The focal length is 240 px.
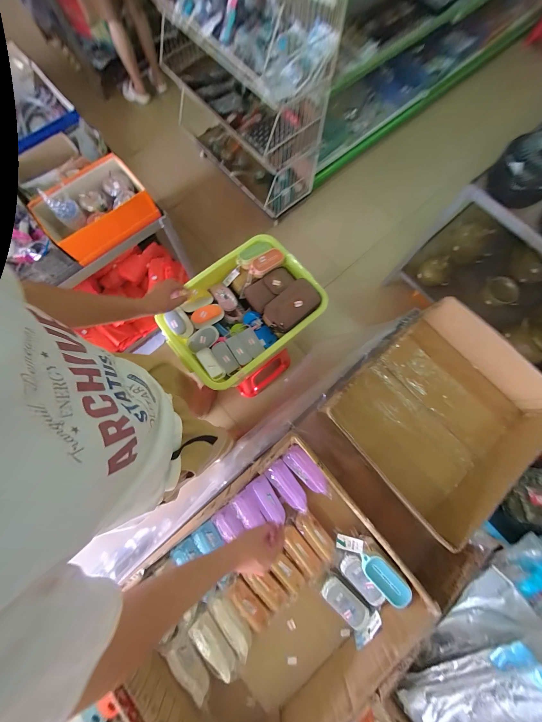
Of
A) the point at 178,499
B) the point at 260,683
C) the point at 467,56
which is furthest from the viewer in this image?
the point at 467,56

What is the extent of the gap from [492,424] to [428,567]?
44.2 centimetres

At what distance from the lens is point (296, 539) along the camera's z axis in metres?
0.628

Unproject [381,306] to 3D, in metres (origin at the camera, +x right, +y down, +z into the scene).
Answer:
(0.848, -0.421, 1.841)

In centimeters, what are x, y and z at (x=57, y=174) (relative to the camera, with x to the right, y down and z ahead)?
(-73.9, -64.7, 82.9)

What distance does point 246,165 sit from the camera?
1709 millimetres

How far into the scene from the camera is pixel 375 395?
740 mm

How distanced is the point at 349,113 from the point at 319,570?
8.327ft

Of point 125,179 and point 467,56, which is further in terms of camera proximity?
point 467,56

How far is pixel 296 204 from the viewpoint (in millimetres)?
1680

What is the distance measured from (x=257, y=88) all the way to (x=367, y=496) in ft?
5.671

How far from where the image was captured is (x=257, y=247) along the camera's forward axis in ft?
2.833

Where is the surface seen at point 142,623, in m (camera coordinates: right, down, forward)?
(-0.191, 0.391, 0.355)

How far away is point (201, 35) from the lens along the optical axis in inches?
46.78

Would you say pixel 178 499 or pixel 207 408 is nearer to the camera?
pixel 178 499

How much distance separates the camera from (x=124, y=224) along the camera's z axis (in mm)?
841

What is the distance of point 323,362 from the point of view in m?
1.332

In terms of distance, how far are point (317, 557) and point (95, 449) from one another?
0.624 m

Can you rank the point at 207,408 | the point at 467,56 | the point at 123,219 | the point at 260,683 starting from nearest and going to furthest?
1. the point at 260,683
2. the point at 123,219
3. the point at 207,408
4. the point at 467,56

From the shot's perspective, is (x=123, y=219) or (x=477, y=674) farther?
(x=123, y=219)

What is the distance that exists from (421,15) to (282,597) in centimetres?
259.1

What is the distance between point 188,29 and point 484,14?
64.62 inches

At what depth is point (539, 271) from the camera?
1.246m
